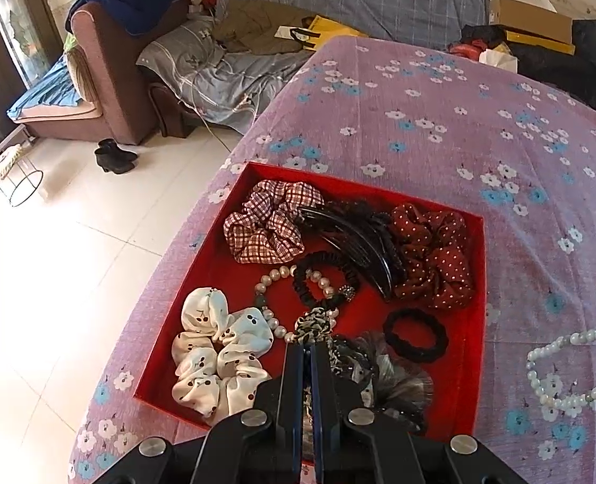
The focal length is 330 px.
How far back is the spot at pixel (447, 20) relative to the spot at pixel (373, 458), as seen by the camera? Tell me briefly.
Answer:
Around 109.5 cm, I think.
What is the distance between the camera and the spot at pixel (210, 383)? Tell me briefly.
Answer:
Around 19.7 cm.
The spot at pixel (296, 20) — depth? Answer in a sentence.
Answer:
I'd say 134.6 cm.
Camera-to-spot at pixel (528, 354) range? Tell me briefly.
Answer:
Depth: 22.5 cm.
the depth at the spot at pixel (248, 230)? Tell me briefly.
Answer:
Maybe 27.9 cm.
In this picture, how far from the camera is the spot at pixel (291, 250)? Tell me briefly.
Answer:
About 26.5 cm.
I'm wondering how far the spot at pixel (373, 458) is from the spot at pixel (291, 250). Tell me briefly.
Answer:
Around 21.0 cm, point to point.
